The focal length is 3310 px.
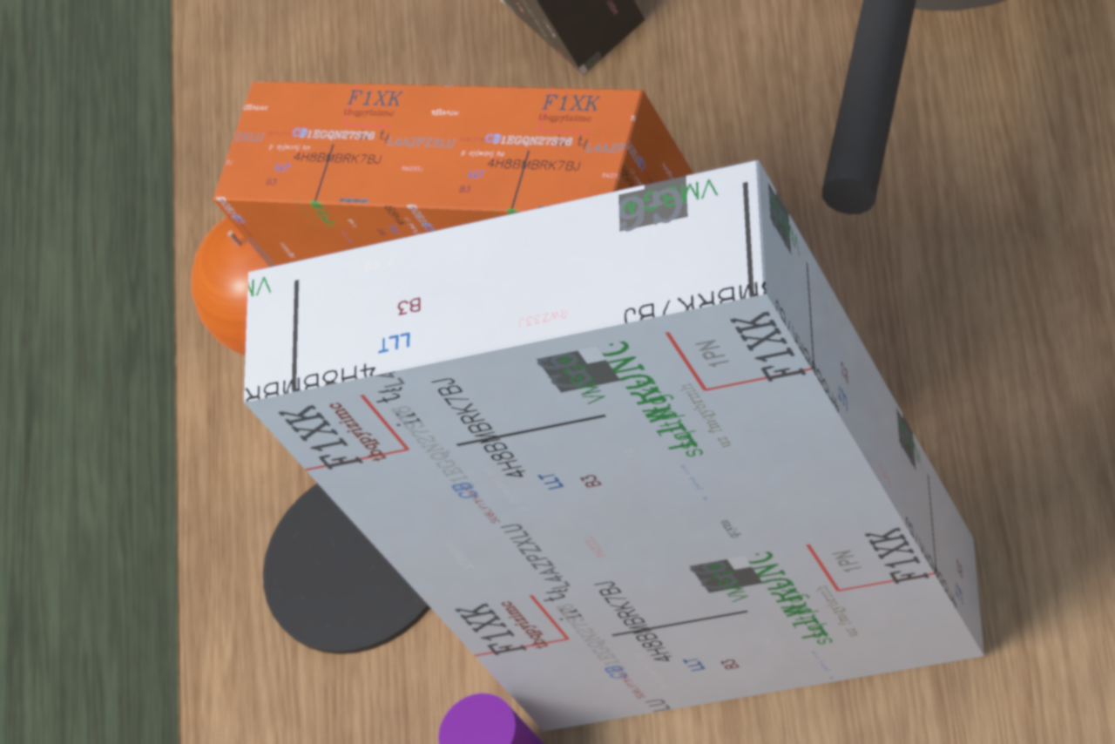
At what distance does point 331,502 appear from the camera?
1.48m

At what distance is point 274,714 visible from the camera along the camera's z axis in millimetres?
1445

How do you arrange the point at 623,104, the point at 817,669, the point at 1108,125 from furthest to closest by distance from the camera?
1. the point at 1108,125
2. the point at 817,669
3. the point at 623,104

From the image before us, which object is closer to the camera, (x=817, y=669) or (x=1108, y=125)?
(x=817, y=669)

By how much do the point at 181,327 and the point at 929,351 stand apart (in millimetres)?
370

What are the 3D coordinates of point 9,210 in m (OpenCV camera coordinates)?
(-0.379, -0.112, 2.287)

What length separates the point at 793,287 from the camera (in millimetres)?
1137

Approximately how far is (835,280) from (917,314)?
4.3 centimetres

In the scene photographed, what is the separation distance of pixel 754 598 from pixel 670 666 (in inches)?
2.66

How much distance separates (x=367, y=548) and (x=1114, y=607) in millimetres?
337

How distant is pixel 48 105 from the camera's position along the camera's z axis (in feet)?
7.87

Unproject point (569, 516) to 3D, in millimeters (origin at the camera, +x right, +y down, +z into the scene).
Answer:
(4, 54, 1229)

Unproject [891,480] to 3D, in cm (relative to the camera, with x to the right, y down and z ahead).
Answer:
(12.4, 4.0, 123.2)

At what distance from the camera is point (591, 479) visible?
120.5cm

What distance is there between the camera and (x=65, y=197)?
2387mm

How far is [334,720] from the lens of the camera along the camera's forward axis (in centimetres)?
143.3

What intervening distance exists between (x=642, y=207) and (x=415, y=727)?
0.36 metres

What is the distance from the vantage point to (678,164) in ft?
4.26

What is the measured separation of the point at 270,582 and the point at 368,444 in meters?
0.31

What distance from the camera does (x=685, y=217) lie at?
3.685 ft

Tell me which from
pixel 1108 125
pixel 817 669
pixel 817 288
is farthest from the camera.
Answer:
pixel 1108 125

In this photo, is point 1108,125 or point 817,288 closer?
point 817,288
